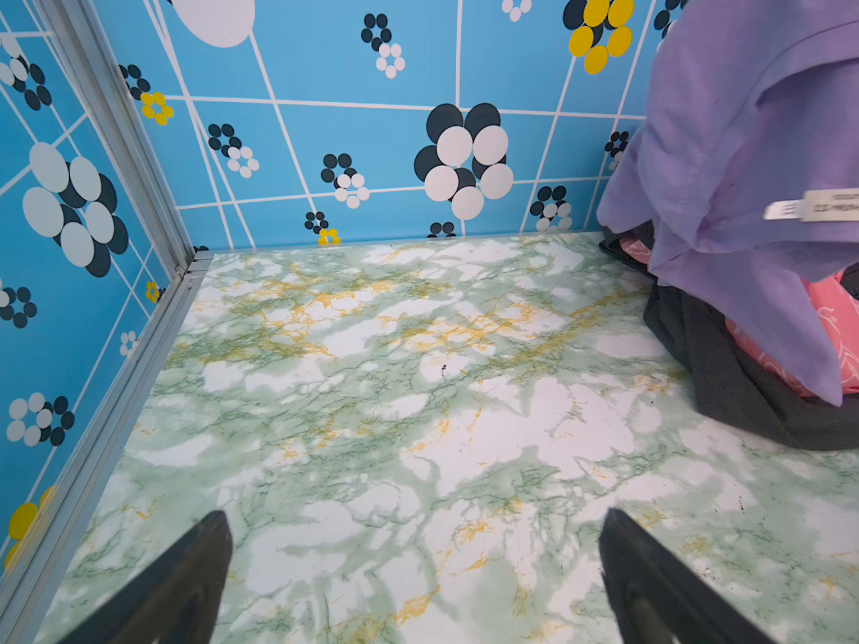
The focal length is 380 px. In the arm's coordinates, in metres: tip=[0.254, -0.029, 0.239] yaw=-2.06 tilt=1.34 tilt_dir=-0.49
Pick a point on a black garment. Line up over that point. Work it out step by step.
Black garment: pixel (744, 396)
Going straight down, the gripper lands: below the image
Error right in the image ~ 0.333 m
Error up in the image ~ 0.193 m
Image right, in the arm's axes = (cos(yaw), sin(yaw)) = (cos(-2.06), sin(-2.06)) = (-0.470, -0.883)
Image up, in the arm's axes = (-sin(yaw), cos(yaw)) = (0.883, -0.470)
Move = error right * image right + error up * image up = 0.333 * (-0.470, -0.883) + 0.193 * (0.883, -0.470) = (0.014, -0.385) m
Target = tip + move = (0.254, -0.029) + (0.014, -0.385) = (0.268, -0.414) m
Length of the move = sqrt(0.014**2 + (-0.385)**2) = 0.385 m
Lined up before the move (within 0.02 m)? 0.385 >= 0.02, so no
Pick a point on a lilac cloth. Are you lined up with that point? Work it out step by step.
Lilac cloth: pixel (777, 87)
Going straight down, the gripper lands: below the image
Error right in the image ~ 0.239 m
Error up in the image ~ 0.232 m
Image right, in the arm's axes = (cos(yaw), sin(yaw)) = (cos(-2.06), sin(-2.06)) = (-0.470, -0.883)
Image up, in the arm's axes = (-sin(yaw), cos(yaw)) = (0.883, -0.470)
Move = error right * image right + error up * image up = 0.239 * (-0.470, -0.883) + 0.232 * (0.883, -0.470) = (0.093, -0.320) m
Target = tip + move = (0.254, -0.029) + (0.093, -0.320) = (0.347, -0.349) m
Length of the move = sqrt(0.093**2 + (-0.320)**2) = 0.333 m
Lined up (within 0.02 m)? 0.333 >= 0.02, so no
